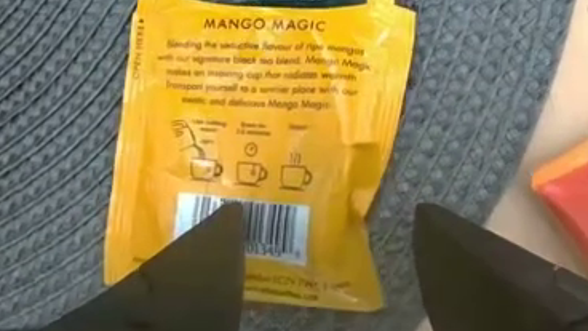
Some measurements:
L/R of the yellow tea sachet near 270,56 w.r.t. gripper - Left.
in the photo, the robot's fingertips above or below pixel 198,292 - Above.
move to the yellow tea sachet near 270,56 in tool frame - 0.014 m left / 0.033 m up / 0.014 m forward.
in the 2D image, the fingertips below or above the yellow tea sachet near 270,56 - Below.
